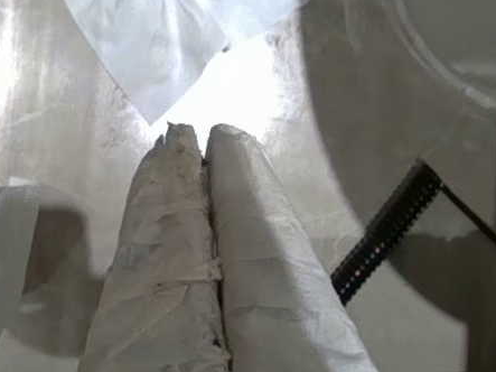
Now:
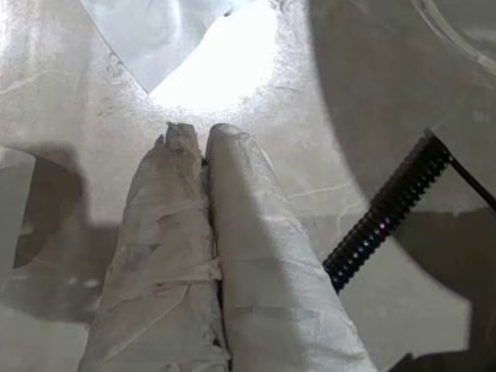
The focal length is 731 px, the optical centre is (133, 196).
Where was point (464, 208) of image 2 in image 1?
[456, 234]
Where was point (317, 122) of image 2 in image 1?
[313, 152]
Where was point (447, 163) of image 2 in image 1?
[438, 189]
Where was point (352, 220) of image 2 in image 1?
[348, 245]
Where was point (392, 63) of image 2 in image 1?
[383, 95]
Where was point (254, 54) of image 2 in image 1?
[252, 88]
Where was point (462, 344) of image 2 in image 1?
[460, 367]
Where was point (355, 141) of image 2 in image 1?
[350, 169]
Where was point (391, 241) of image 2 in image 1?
[386, 265]
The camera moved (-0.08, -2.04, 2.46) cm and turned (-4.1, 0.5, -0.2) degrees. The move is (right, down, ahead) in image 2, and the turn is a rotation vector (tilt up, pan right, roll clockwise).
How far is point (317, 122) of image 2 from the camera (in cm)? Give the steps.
Match in image 1: (313, 152)
Lens distortion: small
Corrected for the turn = (313, 152) rotated by (4.1, -0.5, 0.2) degrees = (308, 100)
Shift in y = 100 - 122 = -22 px
Pixels from centre = 100 - 196 = -96 px
Depth = (focal length · move down - pixels from centre · move ahead) / shift = (731 · (-2.04) - (-96) · 2.46) / (-22) = (-1491.24 - (-236.16)) / (-22) = -1255.08 / (-22) = 57.0 cm
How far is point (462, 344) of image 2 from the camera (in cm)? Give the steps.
Match in image 1: (460, 367)
Lens distortion: small
Corrected for the turn = (460, 367) rotated by (4.1, -0.5, 0.2) degrees = (447, 313)
Shift in y = 313 - 344 = -31 px
Pixels from centre = 313 - 196 = 117 px
Depth = (focal length · move down - pixels from centre · move ahead) / shift = (731 · (-2.04) - 117 · 2.46) / (-31) = (-1491.24 - 287.82) / (-31) = -1779.06 / (-31) = 57.4 cm
